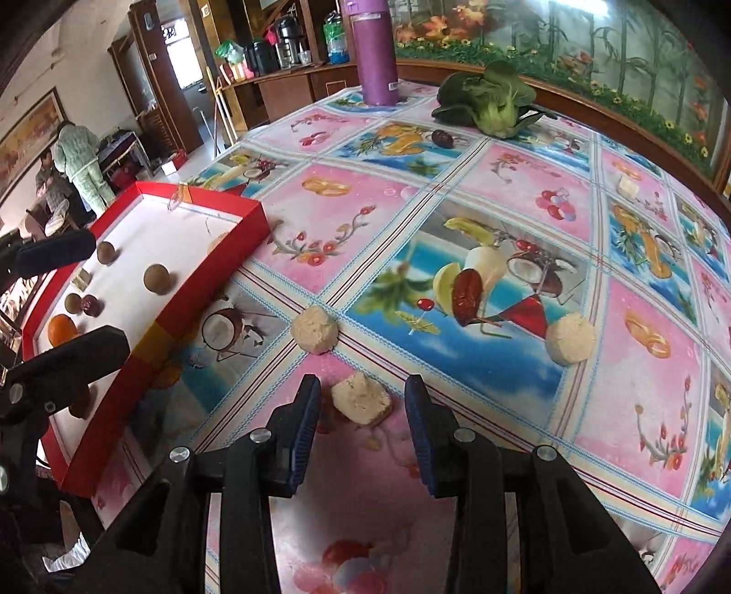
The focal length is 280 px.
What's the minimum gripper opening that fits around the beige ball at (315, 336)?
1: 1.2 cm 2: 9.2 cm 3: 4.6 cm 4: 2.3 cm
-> 4
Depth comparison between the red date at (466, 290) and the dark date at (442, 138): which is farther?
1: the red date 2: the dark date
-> 2
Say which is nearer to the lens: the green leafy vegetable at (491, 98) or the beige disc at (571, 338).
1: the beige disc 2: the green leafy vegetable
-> 1
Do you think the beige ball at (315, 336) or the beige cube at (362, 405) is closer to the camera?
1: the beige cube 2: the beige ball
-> 1
